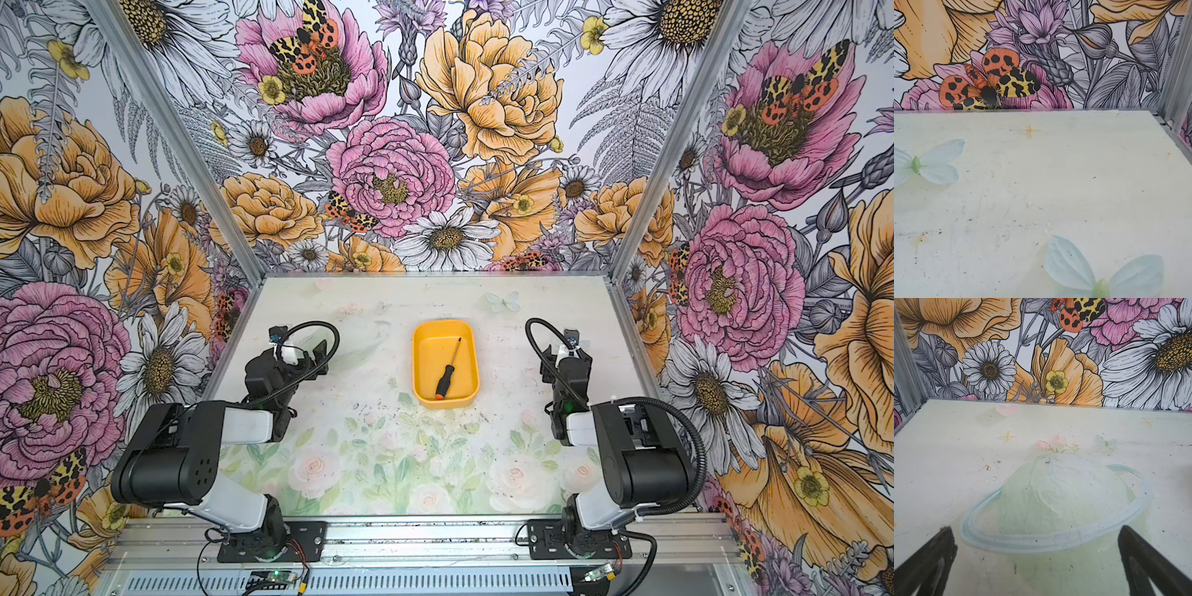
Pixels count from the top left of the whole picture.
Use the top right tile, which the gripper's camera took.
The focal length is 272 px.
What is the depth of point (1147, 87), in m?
0.472
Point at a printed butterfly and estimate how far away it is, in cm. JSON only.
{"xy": [1019, 83], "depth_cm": 42.6}
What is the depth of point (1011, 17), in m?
0.367
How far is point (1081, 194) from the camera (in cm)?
29.2
